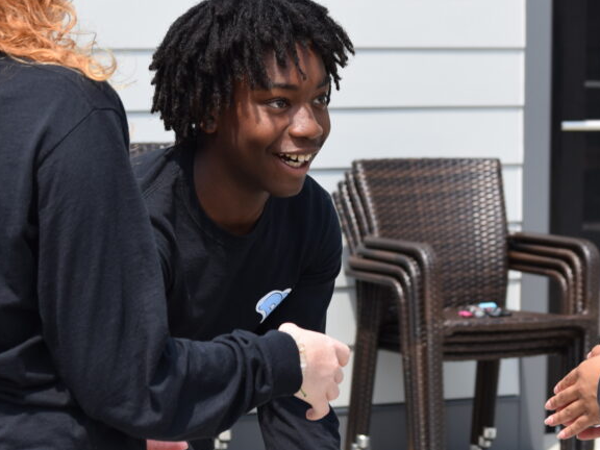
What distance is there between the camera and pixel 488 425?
1123cm

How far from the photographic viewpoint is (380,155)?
11.2 meters

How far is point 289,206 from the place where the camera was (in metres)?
5.04

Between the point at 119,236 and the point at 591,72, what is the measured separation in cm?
945

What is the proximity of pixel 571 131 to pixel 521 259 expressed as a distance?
1361 millimetres

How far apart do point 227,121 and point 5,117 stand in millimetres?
1652

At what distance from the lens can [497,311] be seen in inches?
419

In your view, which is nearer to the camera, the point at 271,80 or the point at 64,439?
the point at 64,439

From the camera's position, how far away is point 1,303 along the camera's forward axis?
10.8 ft

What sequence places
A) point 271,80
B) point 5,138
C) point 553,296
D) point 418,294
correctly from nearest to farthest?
point 5,138 → point 271,80 → point 418,294 → point 553,296

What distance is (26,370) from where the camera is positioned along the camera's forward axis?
10.9 feet

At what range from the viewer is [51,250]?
3.23 meters

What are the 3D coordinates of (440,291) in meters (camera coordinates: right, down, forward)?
(0.47, 0.22, 10.04)

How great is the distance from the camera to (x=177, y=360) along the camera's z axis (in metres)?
3.39

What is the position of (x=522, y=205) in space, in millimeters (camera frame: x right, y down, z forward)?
(855, -74, 11558)

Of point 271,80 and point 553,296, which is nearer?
point 271,80

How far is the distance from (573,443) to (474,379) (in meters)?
1.09

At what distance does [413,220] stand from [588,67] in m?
1.82

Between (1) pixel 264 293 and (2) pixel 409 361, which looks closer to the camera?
(1) pixel 264 293

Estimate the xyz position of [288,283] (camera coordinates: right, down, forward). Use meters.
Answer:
(-0.02, 0.10, 4.98)

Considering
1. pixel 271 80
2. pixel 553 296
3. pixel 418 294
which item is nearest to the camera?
pixel 271 80

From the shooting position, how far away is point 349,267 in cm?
1071

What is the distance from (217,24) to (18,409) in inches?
74.9
